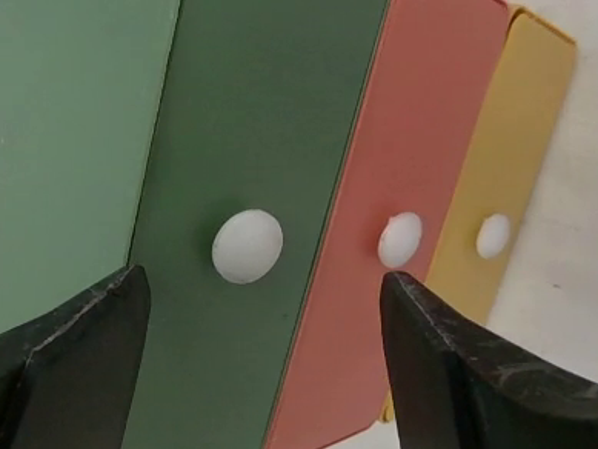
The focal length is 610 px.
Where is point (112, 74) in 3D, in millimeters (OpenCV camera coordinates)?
(-49, -39, 156)

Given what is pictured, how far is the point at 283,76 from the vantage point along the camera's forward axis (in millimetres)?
163

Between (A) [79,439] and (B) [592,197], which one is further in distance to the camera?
(B) [592,197]

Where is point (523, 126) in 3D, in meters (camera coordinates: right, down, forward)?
(0.099, -0.043, 0.268)

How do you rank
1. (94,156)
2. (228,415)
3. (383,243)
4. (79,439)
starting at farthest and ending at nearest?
(383,243)
(228,415)
(94,156)
(79,439)

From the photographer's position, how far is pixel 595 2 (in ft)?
0.913

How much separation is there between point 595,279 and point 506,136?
3.18 inches

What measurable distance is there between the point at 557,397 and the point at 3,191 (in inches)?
7.75

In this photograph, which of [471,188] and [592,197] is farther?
[592,197]

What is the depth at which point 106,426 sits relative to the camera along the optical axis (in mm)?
117

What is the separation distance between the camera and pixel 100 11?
161mm

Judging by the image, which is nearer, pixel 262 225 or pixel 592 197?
pixel 262 225

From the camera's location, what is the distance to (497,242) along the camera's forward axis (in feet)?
0.902

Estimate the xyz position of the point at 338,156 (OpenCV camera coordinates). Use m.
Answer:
(0.012, -0.021, 0.189)

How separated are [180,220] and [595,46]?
0.222 meters

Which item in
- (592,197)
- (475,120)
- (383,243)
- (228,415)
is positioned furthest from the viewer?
(592,197)

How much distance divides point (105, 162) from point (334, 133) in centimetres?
6.8

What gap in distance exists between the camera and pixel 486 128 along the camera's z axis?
24.6 cm

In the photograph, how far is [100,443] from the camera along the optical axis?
0.369ft

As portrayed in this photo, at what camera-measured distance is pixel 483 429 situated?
0.229 ft

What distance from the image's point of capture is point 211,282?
171mm

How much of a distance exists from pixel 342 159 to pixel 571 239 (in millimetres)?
152

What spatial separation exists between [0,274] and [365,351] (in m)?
0.141
